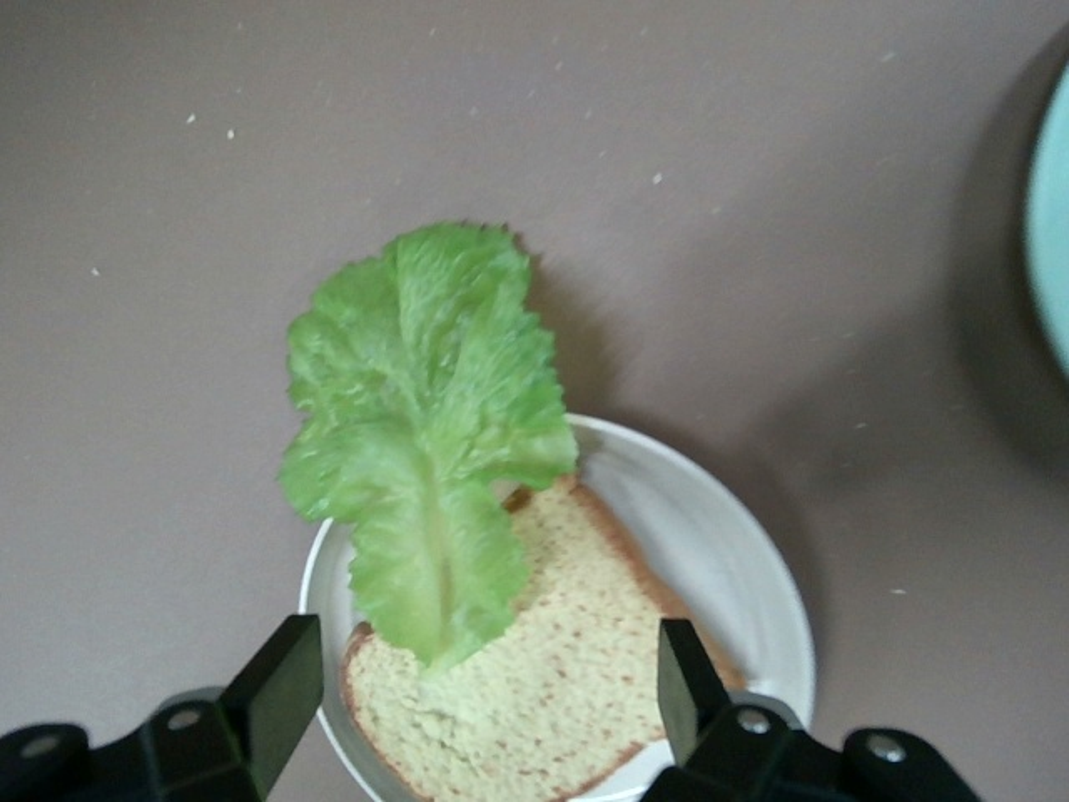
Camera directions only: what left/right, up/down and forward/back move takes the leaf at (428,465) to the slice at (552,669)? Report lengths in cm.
4.1 cm right / 8.2 cm down / 3.8 cm forward.
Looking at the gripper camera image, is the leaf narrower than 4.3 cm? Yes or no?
No.
